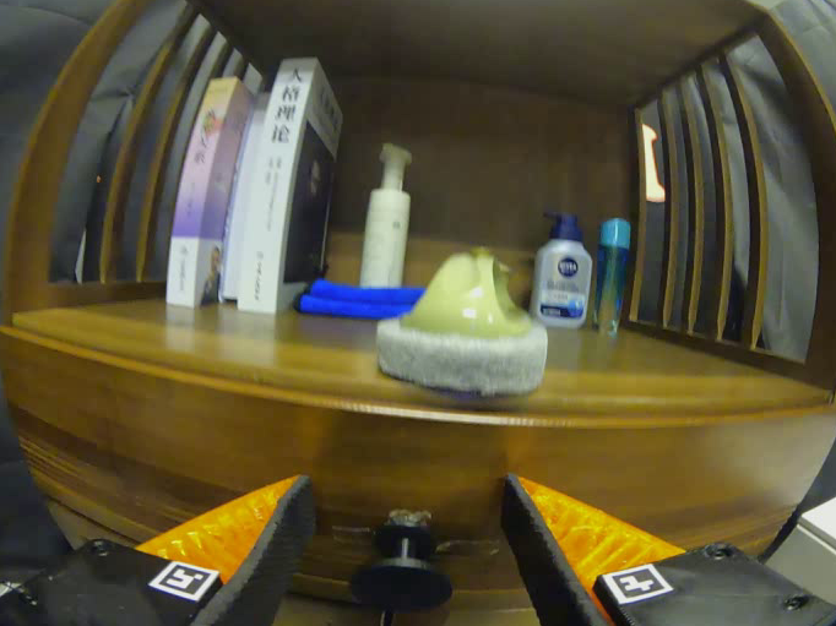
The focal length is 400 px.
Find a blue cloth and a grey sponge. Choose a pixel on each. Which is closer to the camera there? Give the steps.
Blue cloth: pixel (326, 289), depth ≈ 33.9 cm
Grey sponge: pixel (489, 366), depth ≈ 14.9 cm
Depths: 14.9 < 33.9
Answer: grey sponge
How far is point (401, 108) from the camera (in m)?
0.48
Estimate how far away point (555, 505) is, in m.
0.12
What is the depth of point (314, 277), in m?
0.43
